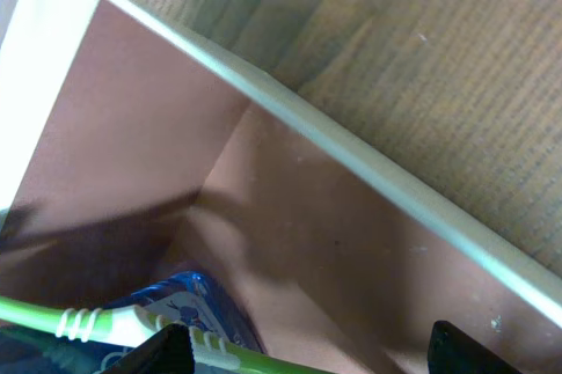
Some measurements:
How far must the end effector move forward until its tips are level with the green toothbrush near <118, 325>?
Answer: Roughly 0.7 centimeters.
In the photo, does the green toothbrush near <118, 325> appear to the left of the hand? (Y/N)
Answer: Y.
